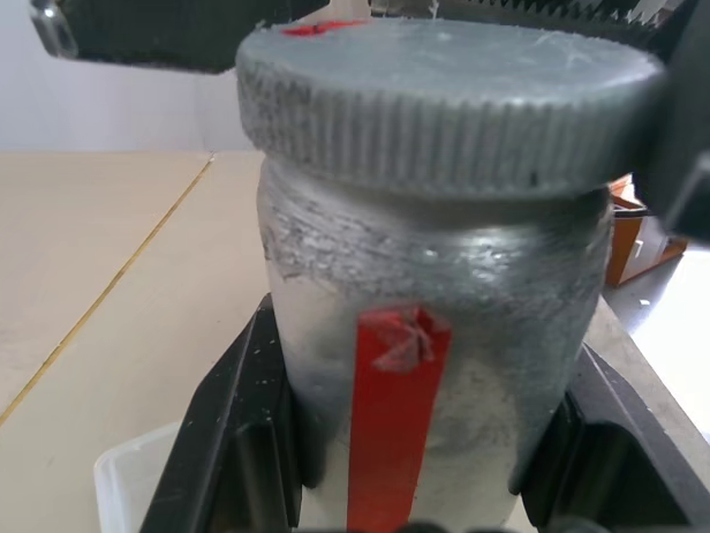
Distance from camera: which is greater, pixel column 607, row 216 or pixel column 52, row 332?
pixel column 52, row 332
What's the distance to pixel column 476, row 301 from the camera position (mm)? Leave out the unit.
52
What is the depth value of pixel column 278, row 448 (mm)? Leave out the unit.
61
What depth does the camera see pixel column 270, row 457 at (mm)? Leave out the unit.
61
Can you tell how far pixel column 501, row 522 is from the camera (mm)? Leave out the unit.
76
